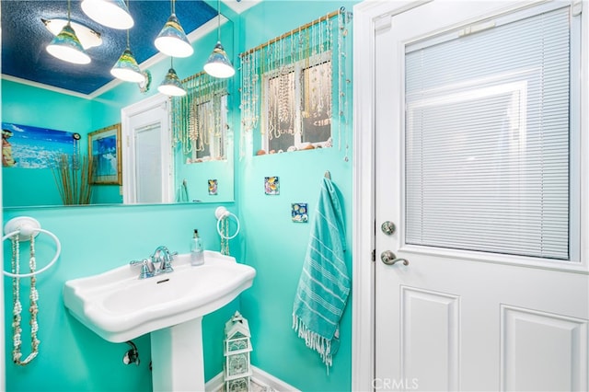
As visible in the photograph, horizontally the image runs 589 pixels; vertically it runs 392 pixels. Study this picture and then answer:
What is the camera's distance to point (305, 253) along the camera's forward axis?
1.42 metres

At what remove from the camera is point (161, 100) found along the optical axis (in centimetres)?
135

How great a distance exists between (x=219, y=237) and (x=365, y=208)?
3.01 feet

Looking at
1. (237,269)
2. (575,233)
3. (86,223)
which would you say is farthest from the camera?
(237,269)

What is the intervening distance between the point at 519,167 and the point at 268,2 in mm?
1542

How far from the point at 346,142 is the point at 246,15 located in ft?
3.64

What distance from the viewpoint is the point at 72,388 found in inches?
41.8

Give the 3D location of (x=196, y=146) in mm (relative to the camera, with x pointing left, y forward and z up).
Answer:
(577, 1516, 290)

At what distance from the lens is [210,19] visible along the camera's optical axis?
5.01 feet

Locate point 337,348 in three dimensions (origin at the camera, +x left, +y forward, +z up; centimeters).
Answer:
(-22, 132, -78)

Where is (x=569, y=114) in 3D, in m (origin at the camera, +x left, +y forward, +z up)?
(-0.94, 0.88, 0.28)

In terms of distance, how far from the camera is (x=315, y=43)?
4.38ft

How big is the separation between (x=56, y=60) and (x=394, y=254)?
1.62 m

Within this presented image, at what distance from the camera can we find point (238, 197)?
1702mm

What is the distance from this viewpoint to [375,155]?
3.97 feet

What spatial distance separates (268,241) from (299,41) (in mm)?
1136

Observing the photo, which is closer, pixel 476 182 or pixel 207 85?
pixel 476 182

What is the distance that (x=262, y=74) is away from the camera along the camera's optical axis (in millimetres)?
1523

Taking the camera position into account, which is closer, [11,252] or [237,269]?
[11,252]

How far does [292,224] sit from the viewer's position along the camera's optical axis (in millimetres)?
1464

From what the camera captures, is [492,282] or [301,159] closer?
[492,282]

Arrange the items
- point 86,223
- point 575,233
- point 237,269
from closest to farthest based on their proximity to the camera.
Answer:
point 575,233
point 86,223
point 237,269

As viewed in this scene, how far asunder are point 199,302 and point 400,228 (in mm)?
895
